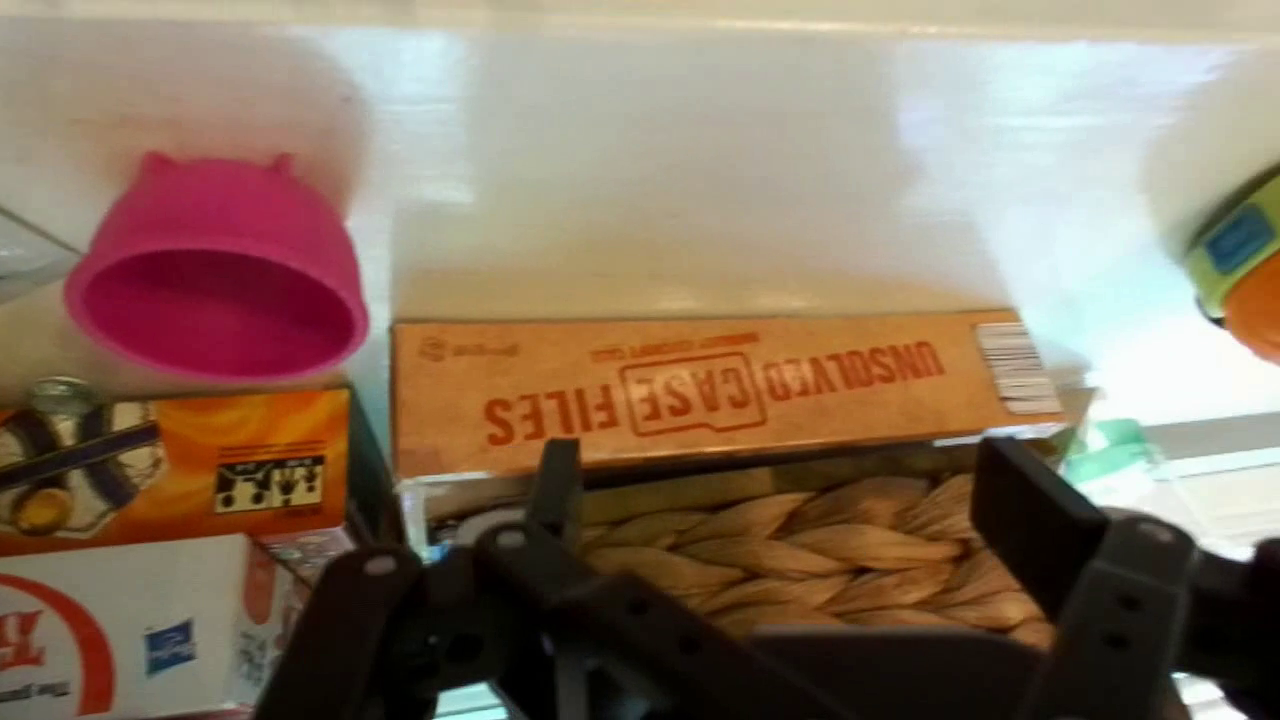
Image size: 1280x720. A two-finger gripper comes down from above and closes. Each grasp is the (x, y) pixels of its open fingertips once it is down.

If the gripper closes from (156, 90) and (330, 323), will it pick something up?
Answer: Yes

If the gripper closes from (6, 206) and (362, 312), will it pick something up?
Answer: Yes

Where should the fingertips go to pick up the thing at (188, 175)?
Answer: [[21, 198], [411, 260]]

